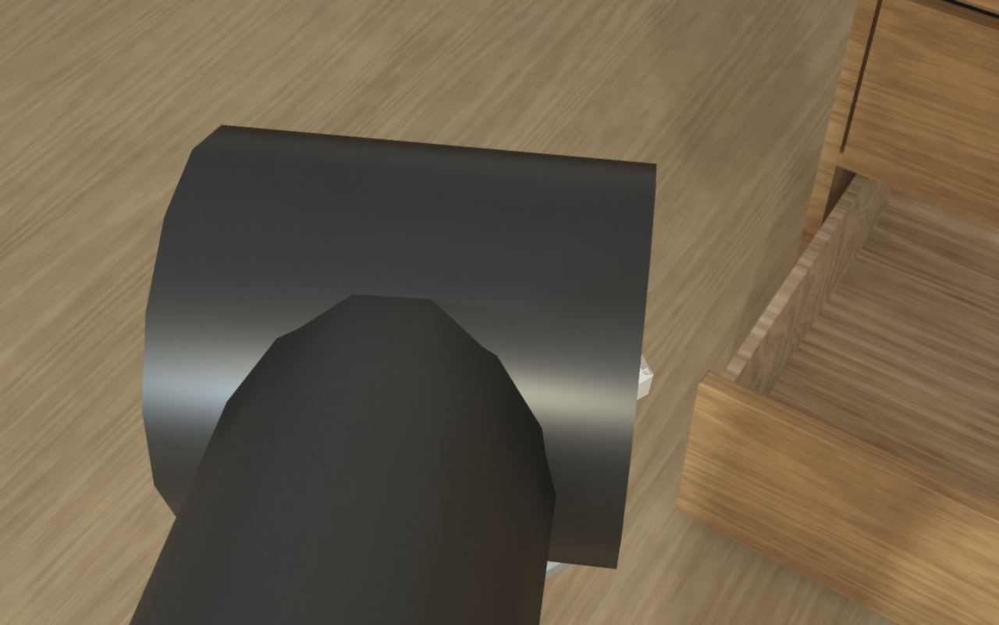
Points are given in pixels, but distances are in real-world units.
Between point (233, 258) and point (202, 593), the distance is 3.3 in.
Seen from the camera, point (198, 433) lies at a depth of 11.1 in.
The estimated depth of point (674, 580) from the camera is 31.6 in.
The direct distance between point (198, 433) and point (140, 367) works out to 25.7 in.
